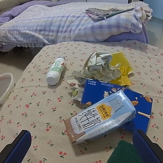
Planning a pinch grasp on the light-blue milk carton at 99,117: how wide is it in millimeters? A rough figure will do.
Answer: about 55 millimetres
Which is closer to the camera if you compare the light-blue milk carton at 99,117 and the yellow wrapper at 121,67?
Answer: the light-blue milk carton
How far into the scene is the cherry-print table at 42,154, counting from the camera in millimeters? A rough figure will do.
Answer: about 204 millimetres
